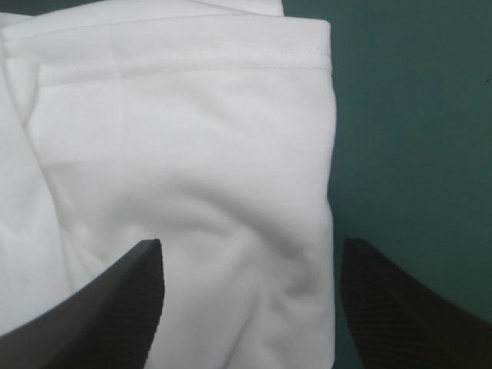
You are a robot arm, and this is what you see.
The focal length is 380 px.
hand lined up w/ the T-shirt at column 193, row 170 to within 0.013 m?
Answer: no
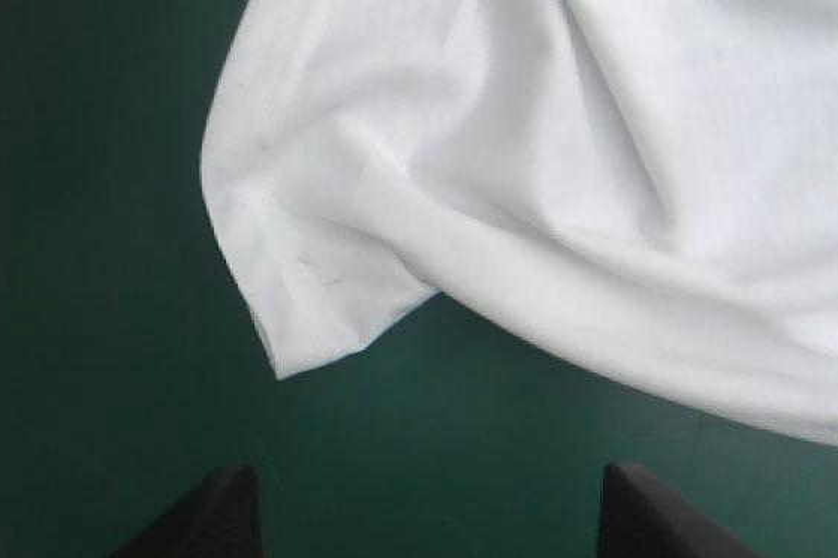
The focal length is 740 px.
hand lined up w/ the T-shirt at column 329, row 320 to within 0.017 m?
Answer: no
